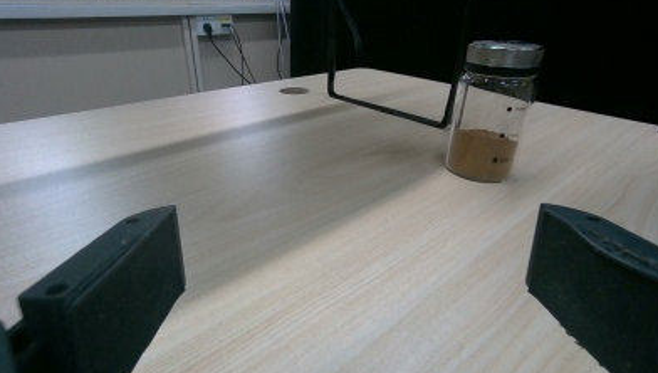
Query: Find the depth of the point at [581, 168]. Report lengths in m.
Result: 0.343 m
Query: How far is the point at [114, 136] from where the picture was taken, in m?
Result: 0.392 m
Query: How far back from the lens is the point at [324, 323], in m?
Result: 0.175 m
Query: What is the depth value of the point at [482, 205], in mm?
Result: 278 mm
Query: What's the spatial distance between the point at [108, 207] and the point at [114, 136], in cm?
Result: 16.1 cm
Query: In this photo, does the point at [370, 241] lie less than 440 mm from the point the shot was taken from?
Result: yes
